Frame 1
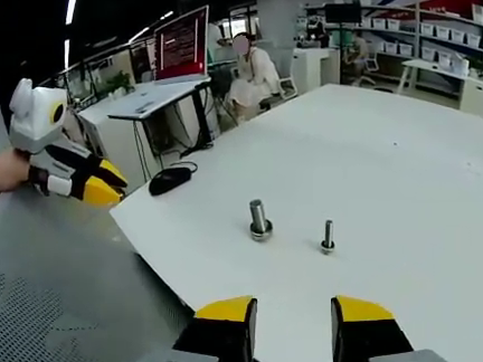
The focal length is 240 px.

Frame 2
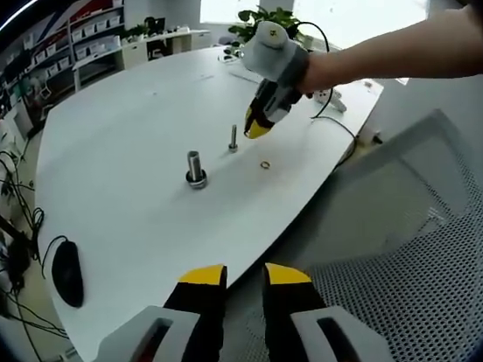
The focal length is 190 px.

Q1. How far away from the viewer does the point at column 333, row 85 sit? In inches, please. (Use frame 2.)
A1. About 8.4 inches

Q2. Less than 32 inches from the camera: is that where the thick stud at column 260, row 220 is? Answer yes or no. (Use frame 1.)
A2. Yes

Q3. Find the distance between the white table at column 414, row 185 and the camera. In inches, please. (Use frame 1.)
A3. About 15.2 inches

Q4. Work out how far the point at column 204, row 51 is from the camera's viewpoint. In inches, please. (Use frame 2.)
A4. About 40.4 inches

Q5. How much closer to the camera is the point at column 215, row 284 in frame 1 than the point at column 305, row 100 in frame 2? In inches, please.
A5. 11.0 inches

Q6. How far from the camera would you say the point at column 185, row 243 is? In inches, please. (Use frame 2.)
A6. About 9.8 inches

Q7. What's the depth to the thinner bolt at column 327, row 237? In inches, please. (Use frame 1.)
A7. About 11.8 inches

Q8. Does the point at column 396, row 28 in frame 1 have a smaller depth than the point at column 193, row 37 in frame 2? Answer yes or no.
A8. No

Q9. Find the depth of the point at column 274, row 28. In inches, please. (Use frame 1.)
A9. About 184.6 inches

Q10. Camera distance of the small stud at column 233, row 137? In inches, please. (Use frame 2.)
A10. About 14.0 inches

